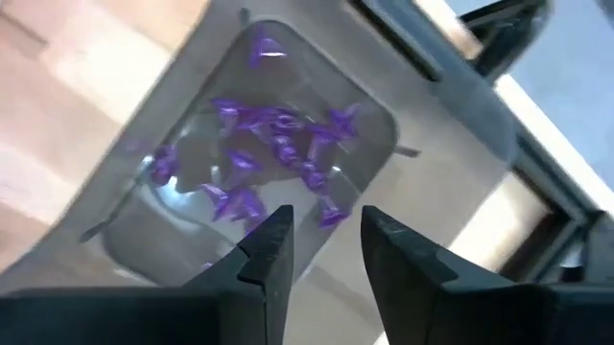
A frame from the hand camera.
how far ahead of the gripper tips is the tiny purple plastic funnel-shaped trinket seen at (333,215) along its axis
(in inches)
3.2 inches.
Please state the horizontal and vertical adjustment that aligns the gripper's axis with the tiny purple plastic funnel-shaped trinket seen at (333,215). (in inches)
Right 0.3 inches, down 1.6 inches.
